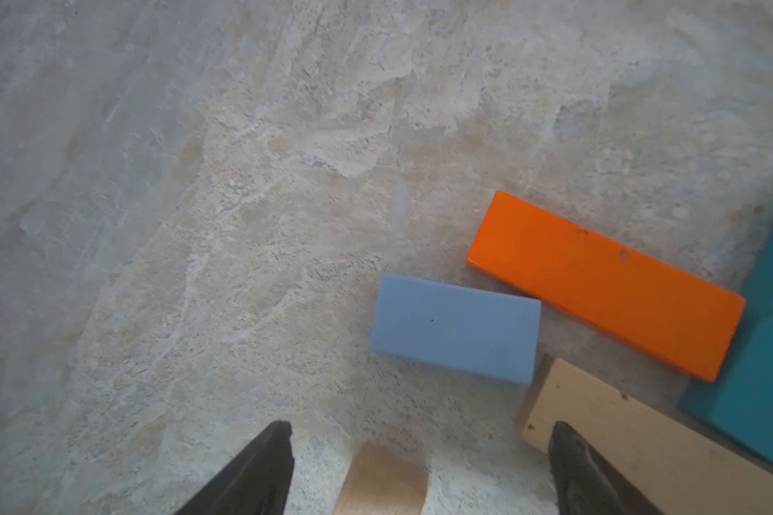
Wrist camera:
I'm aiming for the pale blue block @ (467, 329): left or right from here?
A) left
B) right
Answer: B
In the gripper's own coordinates, how far up or down is the orange block @ (664, 310) from its approach axis?
A) 0.026 m down
B) 0.026 m up
Answer: B
What left-right shift would put the TCP in line with the orange block @ (664, 310)?
A) 0.086 m to the right
B) 0.086 m to the left
Answer: A
Measured only along the gripper's pointing direction, how far away from the fingertips is the pale blue block @ (467, 329)?
A) 0.013 m
B) 0.029 m
Answer: B
vertical distance from gripper axis to the pale blue block @ (467, 329) (end-effector frame)?
Answer: 0.016 m up
How far in front of the tool tip does the orange block @ (664, 310) sit along the gripper's axis, ignoring sideways offset?
A) 0.014 m
B) 0.004 m
C) 0.008 m
D) 0.026 m
Answer: D
